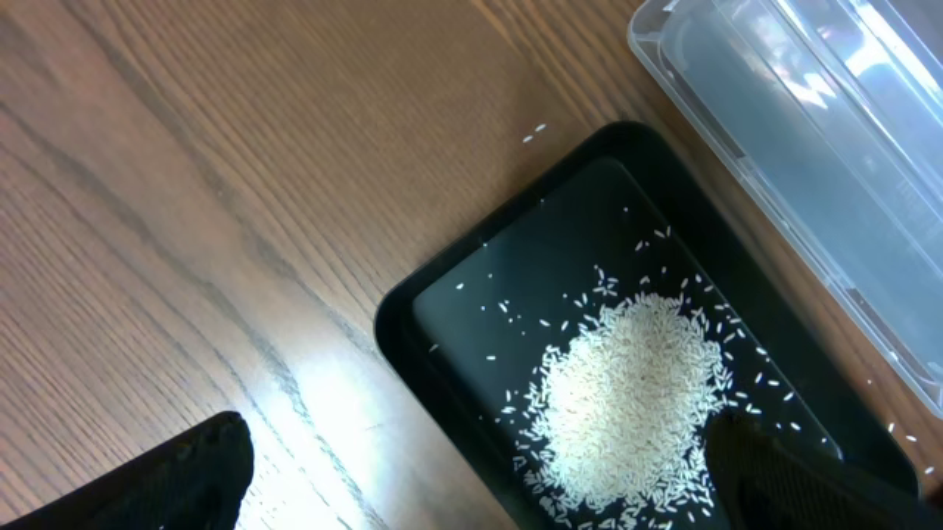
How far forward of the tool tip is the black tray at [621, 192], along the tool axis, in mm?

210

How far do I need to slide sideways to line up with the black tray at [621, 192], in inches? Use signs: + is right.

3.5

